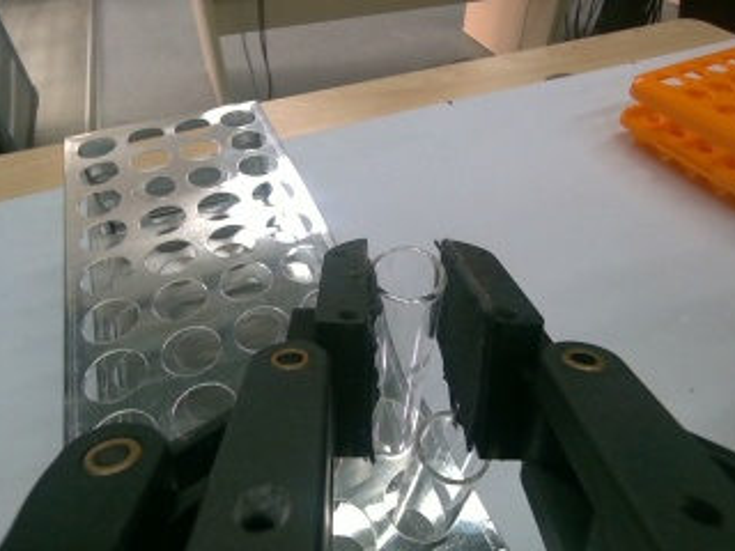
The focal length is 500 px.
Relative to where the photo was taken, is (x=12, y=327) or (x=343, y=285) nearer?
(x=343, y=285)

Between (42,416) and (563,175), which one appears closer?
(42,416)

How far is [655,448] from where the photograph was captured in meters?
0.06

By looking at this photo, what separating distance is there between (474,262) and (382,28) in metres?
2.45

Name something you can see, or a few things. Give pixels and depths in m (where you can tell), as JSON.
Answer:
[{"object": "metal rack", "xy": [178, 288], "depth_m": 0.178}, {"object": "clear glass test tube", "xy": [405, 311]}]

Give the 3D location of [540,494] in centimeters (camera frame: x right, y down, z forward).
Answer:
(2.6, 3.3, 7.5)

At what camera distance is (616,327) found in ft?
0.86

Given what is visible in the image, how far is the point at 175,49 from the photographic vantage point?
2163mm

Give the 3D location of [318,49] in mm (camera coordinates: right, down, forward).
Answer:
(-211, -967, 2121)

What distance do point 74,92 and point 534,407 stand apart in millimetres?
2259

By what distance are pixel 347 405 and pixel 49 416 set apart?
8.01 inches

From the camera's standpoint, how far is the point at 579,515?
0.223 feet

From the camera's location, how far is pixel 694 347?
9.98 inches

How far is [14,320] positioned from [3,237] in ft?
0.26

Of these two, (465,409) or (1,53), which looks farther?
(1,53)

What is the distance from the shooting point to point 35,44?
2.20m

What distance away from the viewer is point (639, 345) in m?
0.25

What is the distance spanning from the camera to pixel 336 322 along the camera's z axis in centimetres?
8.1
